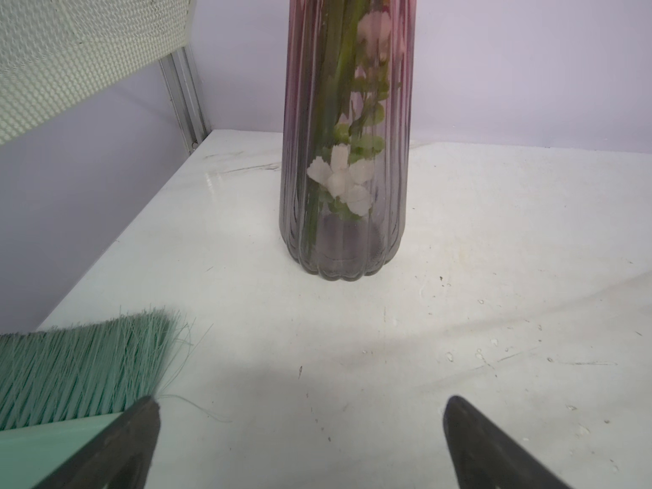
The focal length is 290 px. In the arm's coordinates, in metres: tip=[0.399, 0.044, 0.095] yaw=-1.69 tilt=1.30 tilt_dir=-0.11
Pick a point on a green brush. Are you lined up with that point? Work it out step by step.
Green brush: pixel (72, 366)
Where the gripper would land if lowered vertically: (313, 474)
Gap right in the image ≈ -0.157 m
Gap up in the image ≈ 0.055 m
Image right, in the arm's axes = (cos(yaw), sin(yaw)) = (cos(-1.69), sin(-1.69)) = (-0.119, -0.993)
Image up, in the arm's axes = (-sin(yaw), cos(yaw)) = (0.993, -0.119)
Move = gap right × image right + gap up × image up = -0.157 × (-0.119, -0.993) + 0.055 × (0.993, -0.119) = (0.073, 0.149) m
New position = tip + move = (0.399, 0.044) + (0.073, 0.149) = (0.472, 0.193) m
Distance to move = √(0.073² + 0.149²) = 0.166 m
Lined up (within 0.02 m)? 0.166 ≥ 0.02, so no
